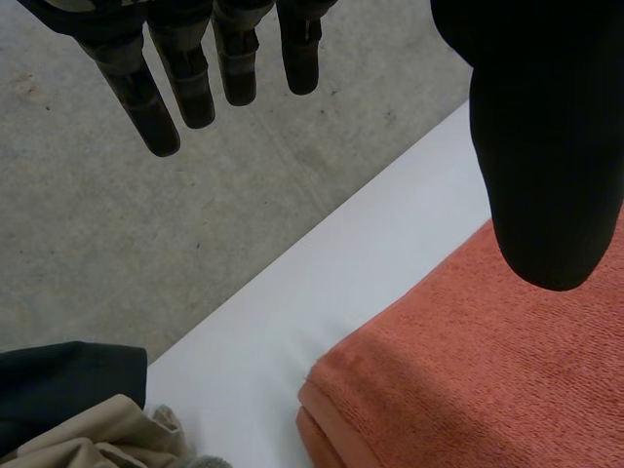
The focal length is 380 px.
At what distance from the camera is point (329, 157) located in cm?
68.2

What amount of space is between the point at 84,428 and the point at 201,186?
0.435m

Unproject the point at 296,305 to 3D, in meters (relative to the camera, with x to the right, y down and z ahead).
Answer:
(-0.020, 0.087, 0.488)

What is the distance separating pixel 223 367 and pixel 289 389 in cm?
13.2

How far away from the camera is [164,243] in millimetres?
590

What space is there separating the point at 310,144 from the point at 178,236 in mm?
269

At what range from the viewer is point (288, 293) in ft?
1.732

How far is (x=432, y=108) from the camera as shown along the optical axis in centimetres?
75.6

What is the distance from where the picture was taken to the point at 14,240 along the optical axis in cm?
51.7

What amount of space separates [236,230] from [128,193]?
171mm

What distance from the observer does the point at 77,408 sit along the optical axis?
0.743 feet

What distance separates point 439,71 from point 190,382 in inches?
27.84

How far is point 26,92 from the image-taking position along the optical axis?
50.7cm

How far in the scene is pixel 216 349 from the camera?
517 mm

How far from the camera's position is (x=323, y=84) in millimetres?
664

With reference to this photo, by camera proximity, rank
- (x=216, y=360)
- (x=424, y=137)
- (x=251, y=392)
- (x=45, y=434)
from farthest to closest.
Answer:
1. (x=424, y=137)
2. (x=216, y=360)
3. (x=251, y=392)
4. (x=45, y=434)

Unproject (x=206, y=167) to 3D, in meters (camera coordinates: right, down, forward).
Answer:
(-0.168, -0.111, 0.604)

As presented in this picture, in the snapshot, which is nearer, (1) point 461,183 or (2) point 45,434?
(2) point 45,434

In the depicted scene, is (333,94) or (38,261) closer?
(38,261)

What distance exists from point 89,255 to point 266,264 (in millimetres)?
268

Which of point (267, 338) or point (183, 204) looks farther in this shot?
point (183, 204)

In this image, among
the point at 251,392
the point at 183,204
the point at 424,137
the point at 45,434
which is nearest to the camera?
the point at 45,434

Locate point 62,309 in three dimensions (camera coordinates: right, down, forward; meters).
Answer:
(-0.360, 0.104, 0.547)
